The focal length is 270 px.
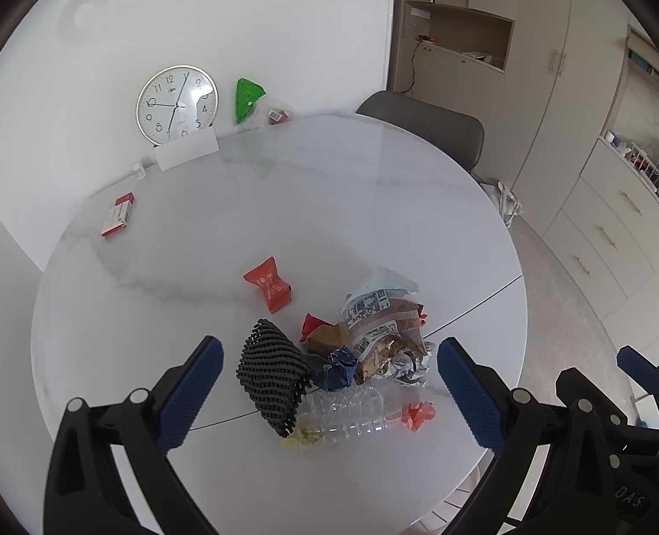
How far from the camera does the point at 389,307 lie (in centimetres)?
27.2

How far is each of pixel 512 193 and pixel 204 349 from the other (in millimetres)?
2142

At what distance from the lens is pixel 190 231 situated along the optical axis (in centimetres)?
49.1

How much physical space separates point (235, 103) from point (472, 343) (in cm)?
87.0

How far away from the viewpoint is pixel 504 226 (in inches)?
20.05

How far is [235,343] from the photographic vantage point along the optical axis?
1.172 ft

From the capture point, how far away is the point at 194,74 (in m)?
0.520

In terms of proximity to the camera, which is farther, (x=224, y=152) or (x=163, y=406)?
(x=224, y=152)

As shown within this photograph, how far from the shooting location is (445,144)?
744mm

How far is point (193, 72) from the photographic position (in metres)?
0.515

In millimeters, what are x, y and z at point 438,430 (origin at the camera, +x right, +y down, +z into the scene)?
(147, 218, 283)

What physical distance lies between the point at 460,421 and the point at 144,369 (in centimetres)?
47.7

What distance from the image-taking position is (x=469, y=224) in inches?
19.94

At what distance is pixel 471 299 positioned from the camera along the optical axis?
1.318ft

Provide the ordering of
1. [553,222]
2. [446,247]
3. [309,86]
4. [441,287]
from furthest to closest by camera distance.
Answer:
[553,222] > [309,86] > [446,247] > [441,287]

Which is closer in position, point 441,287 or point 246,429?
point 246,429

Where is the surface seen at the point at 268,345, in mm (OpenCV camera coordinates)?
(-69, 88, 284)

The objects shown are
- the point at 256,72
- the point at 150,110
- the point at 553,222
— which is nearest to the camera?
the point at 150,110

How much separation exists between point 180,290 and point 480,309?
51.6 centimetres

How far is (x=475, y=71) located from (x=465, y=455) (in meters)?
2.265

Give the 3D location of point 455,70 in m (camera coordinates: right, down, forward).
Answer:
(1.019, -1.605, 1.513)

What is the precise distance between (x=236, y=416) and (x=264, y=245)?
0.960 ft

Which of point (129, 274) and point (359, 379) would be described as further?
point (129, 274)
